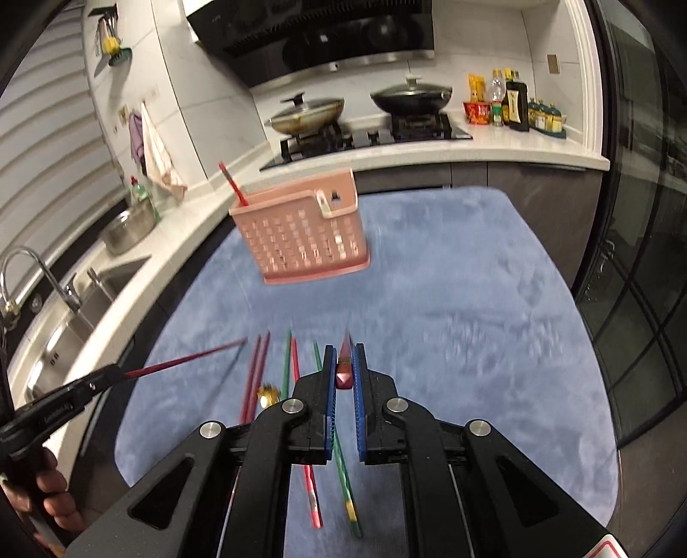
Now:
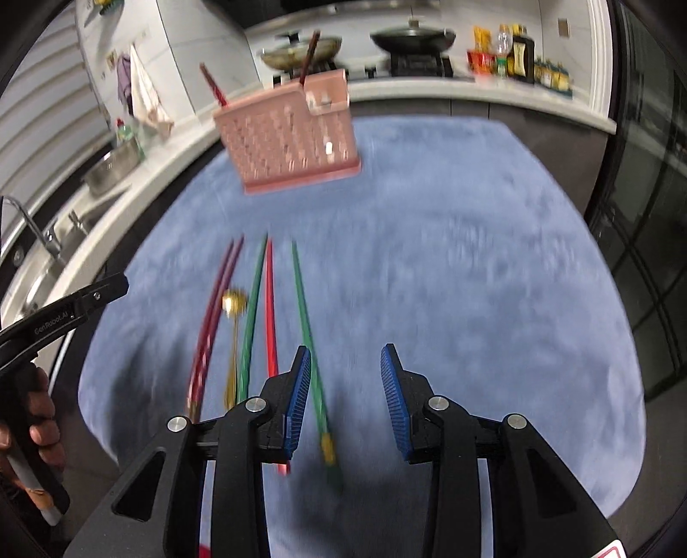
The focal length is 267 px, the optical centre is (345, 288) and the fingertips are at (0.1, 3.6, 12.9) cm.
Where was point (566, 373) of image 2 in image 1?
[540, 447]
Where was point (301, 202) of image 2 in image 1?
[318, 300]
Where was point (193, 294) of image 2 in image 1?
[228, 382]
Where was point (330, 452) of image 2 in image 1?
[352, 512]
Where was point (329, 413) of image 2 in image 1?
[351, 484]
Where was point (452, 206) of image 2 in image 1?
[451, 303]
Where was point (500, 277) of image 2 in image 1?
[488, 370]
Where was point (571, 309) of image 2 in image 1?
[551, 390]
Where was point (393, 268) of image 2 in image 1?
[399, 370]
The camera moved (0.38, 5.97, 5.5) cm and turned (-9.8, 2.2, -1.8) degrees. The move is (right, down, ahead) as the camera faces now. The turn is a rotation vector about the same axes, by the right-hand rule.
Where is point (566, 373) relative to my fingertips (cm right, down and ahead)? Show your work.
Match in image 1: (540, 447)
Lens distortion: too large to triangulate
Estimated depth ≈ 14.6 cm
Right of the camera ≈ 17.2 cm
Down from the camera ≈ 6.6 cm
Offset = (right, down, depth) - fingertips = (17.2, 6.6, 14.6) - (0.1, 3.6, 12.9) = (17.1, 3.0, 1.7) cm
If I closed now, would that point be between the fingertips? no
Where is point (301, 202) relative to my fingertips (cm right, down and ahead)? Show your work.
Match in image 1: (318, 300)
Lens distortion: too large to triangulate
Estimated depth ≈ 33.5 cm
Right of the camera ≈ -5.8 cm
Down from the camera ≈ -11.4 cm
Offset = (right, down, depth) - fingertips = (-5.8, -11.4, 33.5) - (0.1, 3.6, 12.9) = (-5.9, -15.0, 20.6) cm
If I closed now, would that point be between the fingertips? no
